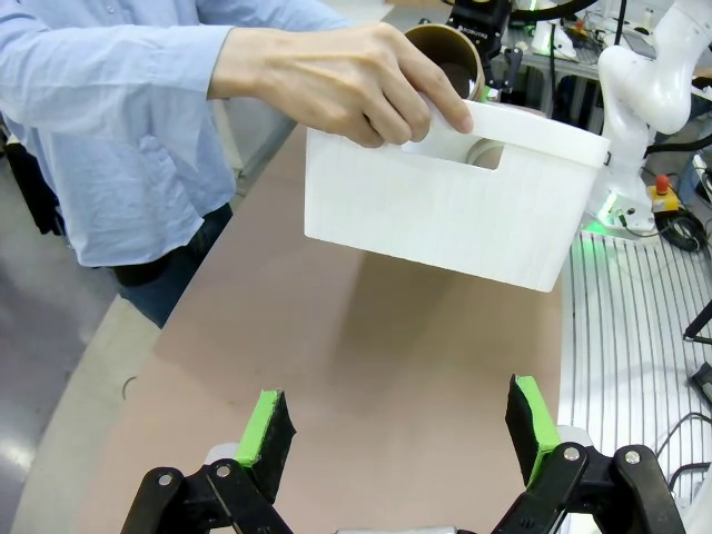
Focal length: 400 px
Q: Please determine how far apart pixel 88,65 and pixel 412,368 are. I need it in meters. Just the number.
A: 0.500
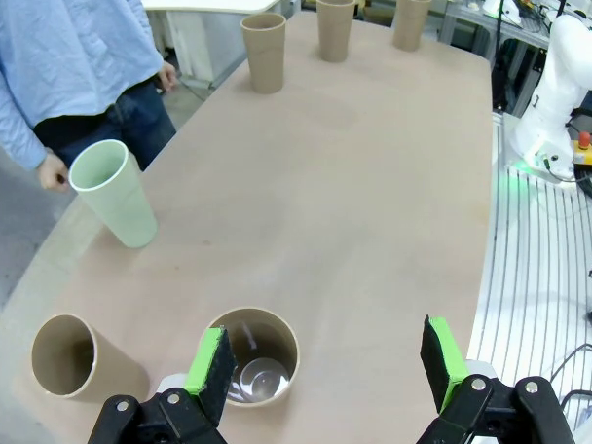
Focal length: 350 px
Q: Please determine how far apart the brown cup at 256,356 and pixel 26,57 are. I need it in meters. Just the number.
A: 0.668
